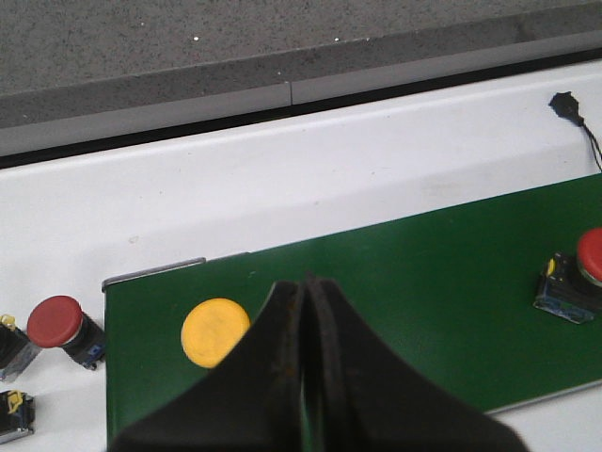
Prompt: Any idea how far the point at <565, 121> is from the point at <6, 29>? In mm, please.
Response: 580 millimeters

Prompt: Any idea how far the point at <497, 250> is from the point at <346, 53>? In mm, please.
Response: 231 millimeters

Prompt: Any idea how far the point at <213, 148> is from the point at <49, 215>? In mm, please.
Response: 174 millimeters

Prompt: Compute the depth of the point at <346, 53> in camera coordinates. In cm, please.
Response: 44.7 centimeters

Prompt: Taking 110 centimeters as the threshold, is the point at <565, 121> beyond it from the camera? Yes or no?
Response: no

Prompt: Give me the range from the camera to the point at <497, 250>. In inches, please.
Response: 13.8 inches

